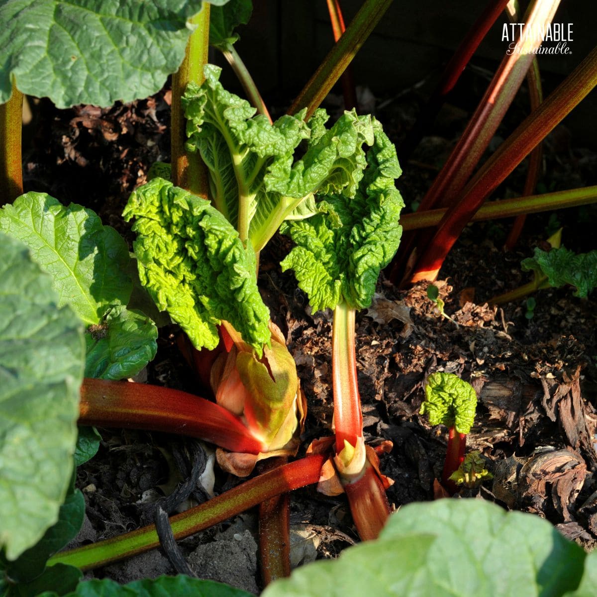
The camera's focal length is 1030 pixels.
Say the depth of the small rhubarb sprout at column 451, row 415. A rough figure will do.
52cm from the camera.
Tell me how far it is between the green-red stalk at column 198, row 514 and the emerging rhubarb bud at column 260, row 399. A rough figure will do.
That's roughly 7cm.
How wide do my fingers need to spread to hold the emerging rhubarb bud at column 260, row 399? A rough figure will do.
About 5cm.
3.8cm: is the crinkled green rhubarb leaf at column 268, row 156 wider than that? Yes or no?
Yes
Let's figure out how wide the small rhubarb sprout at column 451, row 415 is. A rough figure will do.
I'd put it at 3cm.
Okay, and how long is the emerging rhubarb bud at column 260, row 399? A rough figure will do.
It's 7cm long.
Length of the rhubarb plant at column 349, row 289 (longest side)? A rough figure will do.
About 22cm, I think.
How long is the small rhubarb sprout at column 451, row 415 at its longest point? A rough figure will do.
About 6cm, I think.
